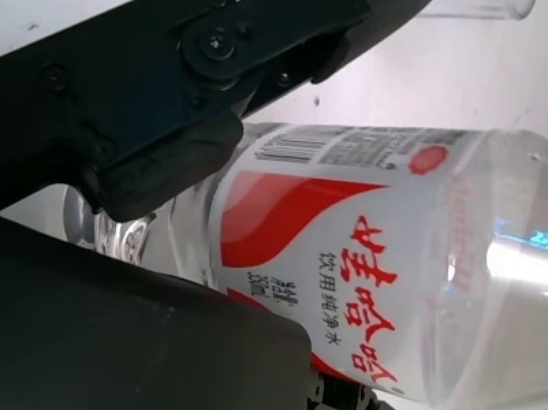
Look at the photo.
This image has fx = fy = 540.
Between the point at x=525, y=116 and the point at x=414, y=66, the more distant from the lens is the point at x=525, y=116.
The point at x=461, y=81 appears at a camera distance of 40.7 centimeters.
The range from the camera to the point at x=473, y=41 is 41.6 centimeters.
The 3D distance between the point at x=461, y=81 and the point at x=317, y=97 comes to 20.2 centimeters.
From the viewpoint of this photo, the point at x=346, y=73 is 27.0 centimeters away.
